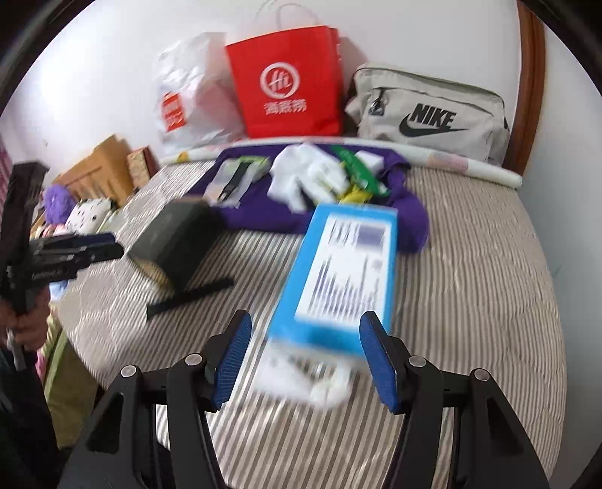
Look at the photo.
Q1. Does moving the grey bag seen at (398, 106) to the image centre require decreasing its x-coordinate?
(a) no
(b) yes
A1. b

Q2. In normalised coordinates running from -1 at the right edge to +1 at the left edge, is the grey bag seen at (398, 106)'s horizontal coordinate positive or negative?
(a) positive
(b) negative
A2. b

